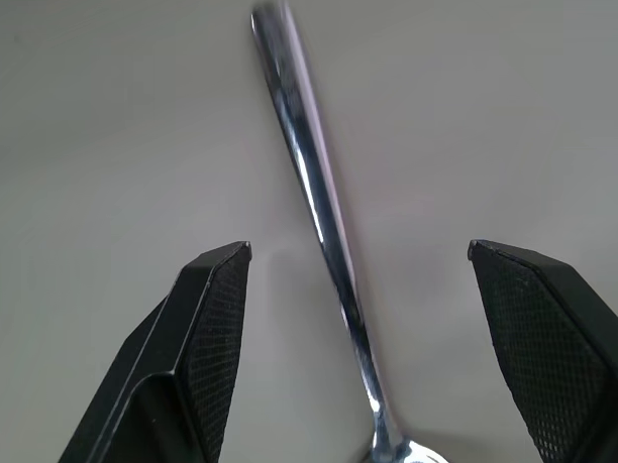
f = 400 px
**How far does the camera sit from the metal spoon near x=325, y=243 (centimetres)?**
~11.0 centimetres

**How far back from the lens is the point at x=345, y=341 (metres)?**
~0.109 metres

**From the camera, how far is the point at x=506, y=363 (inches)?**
~3.3 inches

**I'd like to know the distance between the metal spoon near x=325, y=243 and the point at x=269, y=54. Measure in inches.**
~2.2 inches

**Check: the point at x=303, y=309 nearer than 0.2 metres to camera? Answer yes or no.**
yes

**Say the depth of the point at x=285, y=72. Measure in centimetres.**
~11.1 centimetres

